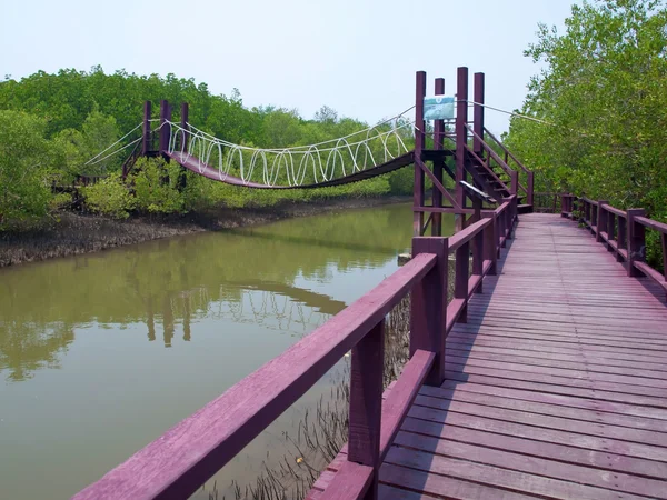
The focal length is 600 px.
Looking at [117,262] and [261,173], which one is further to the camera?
[261,173]

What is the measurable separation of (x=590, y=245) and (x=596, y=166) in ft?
4.46

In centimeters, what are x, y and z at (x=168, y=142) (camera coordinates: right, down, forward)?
(-625, -406, 2258)

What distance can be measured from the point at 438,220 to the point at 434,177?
179 cm

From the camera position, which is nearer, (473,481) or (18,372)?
(473,481)

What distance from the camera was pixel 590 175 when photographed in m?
10.0

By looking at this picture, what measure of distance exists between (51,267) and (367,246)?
9.92m

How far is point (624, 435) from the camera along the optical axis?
2.40 m

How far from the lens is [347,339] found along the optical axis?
1444 mm

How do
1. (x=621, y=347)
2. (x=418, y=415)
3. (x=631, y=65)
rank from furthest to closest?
(x=631, y=65) → (x=621, y=347) → (x=418, y=415)

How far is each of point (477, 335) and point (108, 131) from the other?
29310mm

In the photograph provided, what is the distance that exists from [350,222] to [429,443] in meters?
28.5

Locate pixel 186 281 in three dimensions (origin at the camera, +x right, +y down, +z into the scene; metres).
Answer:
(-3.36, 0.72, 13.59)

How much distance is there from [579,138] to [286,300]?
631 cm

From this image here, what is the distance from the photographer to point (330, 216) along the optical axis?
3462 cm

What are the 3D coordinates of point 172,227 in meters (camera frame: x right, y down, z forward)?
(-6.15, -0.87, 22.84)

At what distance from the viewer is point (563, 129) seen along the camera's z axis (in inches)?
426

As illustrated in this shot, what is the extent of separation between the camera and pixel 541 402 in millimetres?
2750

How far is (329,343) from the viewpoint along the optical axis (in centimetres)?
138

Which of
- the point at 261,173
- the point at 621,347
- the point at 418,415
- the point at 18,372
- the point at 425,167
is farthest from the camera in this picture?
the point at 261,173

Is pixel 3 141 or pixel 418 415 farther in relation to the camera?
pixel 3 141

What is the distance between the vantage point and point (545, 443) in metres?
2.31

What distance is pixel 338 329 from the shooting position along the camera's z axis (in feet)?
4.89
